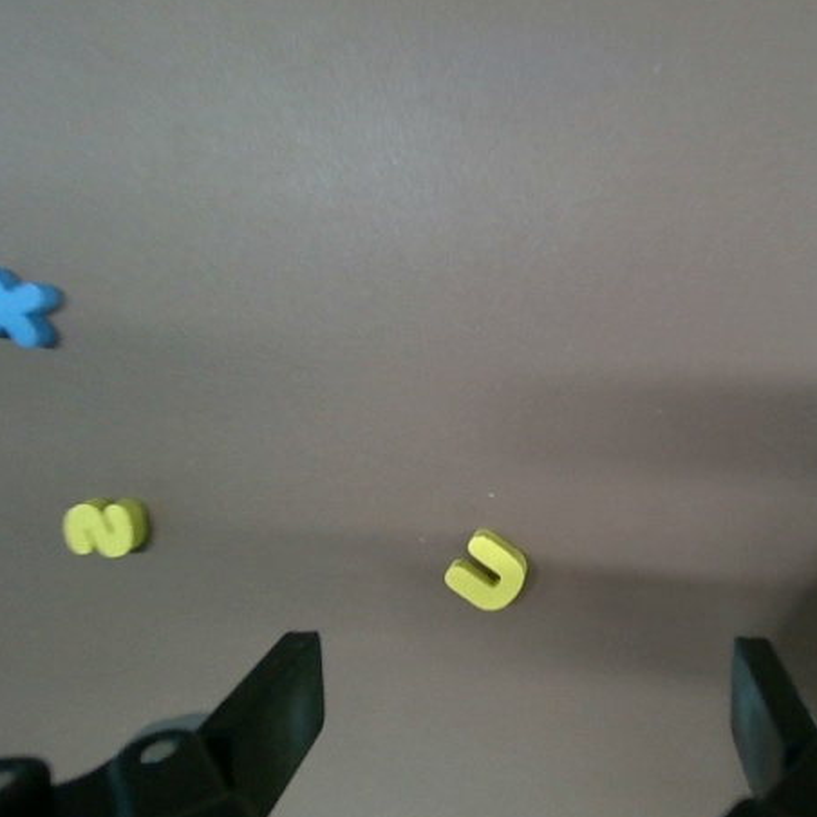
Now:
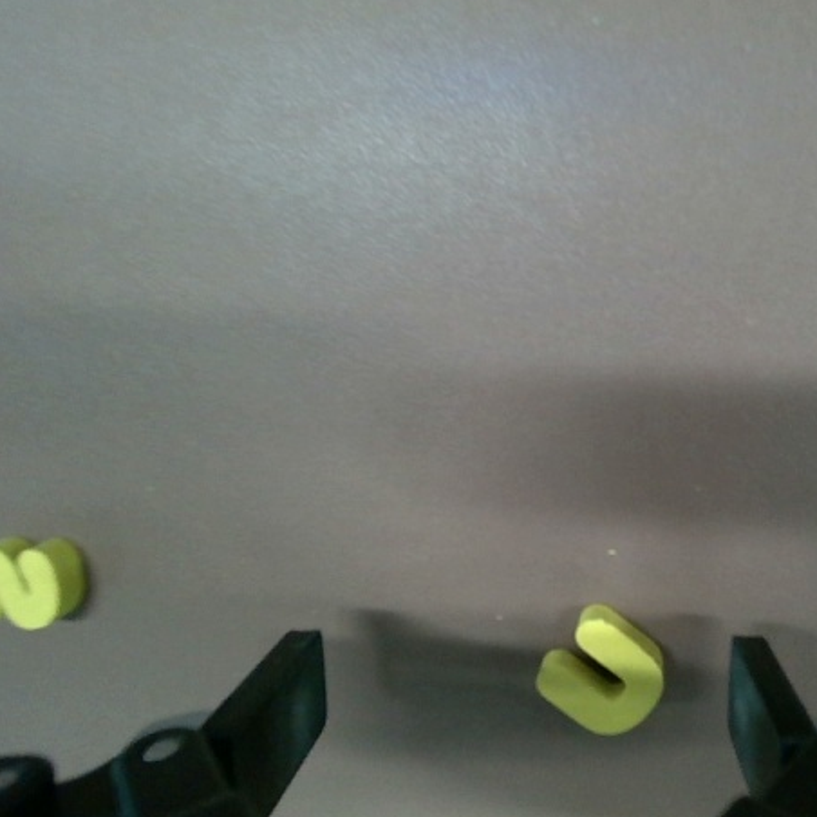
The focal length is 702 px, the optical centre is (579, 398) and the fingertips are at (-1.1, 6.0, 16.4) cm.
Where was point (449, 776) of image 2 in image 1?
[390, 643]
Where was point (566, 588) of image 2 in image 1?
[462, 518]
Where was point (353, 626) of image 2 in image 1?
[327, 550]
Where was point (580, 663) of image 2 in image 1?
[472, 566]
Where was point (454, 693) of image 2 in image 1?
[392, 588]
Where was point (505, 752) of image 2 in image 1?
[426, 626]
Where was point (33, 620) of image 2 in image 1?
[115, 551]
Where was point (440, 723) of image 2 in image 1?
[383, 609]
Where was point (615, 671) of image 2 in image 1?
[494, 570]
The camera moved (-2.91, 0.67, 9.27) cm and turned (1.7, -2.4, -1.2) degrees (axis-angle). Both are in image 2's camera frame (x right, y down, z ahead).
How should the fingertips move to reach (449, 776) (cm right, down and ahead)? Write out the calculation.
Match in image 1: (390, 643)
Lens distortion: small
Without the rotation = (390, 643) rotated by (-1.7, 2.4, 1.2) degrees = (414, 660)
Disparity in y = 660 - 776 = -116 px
Pixels from centre = 660 - 398 = 262 px
Depth = (focal length * move down - pixels from centre * move ahead) / disparity = (702 * 0.67 - 262 * 9.27) / (-116) = (470.34 - 2428.74) / (-116) = -1958.4 / (-116) = 16.9 cm
Right of the camera = (x - centre x) * depth / focal length = (449 - 579) * 16.9 / 702 = -3.1 cm
Down from the camera = (y - centre y) * depth / focal length = (776 - 398) * 16.9 / 702 = 9.1 cm
From the fingertips = (right, down, depth) - fingertips = (-3.1, 9.1, 16.9) - (-1.1, 6.0, 16.4) = (-2.0, 3.1, 0.5) cm
Between the fingers? no
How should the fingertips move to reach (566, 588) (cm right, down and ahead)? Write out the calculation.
Match in image 1: (462, 518)
Lens distortion: small
Without the rotation = (462, 518) rotated by (-1.7, 2.4, 1.2) degrees = (489, 537)
Disparity in x = 489 - 566 = -77 px
Pixels from centre = 489 - 579 = -90 px
Depth = (focal length * move right - pixels from centre * move ahead) / disparity = (702 * (-2.91) - (-90) * 9.27) / (-77) = (-2042.82 - (-834.3)) / (-77) = -1208.52 / (-77) = 15.7 cm
Right of the camera = (x - centre x) * depth / focal length = (566 - 579) * 15.7 / 702 = -0.3 cm
Down from the camera = (y - centre y) * depth / focal length = (588 - 398) * 15.7 / 702 = 4.2 cm
From the fingertips = (right, down, depth) - fingertips = (-0.3, 4.2, 15.7) - (-1.1, 6.0, 16.4) = (0.8, -1.8, -0.7) cm
Between the fingers? maybe
